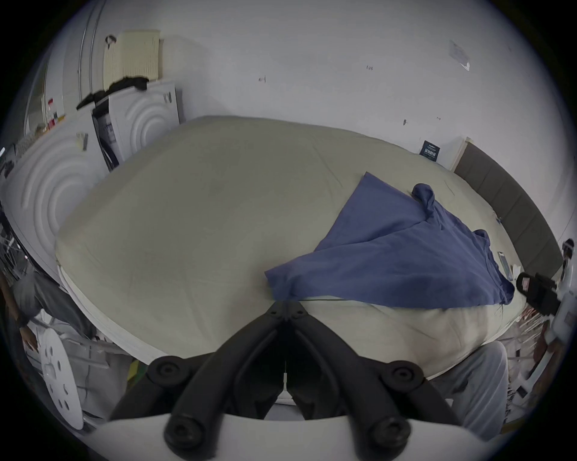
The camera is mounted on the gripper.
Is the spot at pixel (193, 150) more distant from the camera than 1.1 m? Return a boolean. false
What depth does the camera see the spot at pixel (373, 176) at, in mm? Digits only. 432
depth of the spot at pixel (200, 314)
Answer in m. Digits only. 0.171
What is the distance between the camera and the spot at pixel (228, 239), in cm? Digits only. 25.4
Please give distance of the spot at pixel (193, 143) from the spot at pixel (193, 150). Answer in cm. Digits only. 7.6
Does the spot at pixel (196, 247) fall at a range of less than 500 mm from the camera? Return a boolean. true
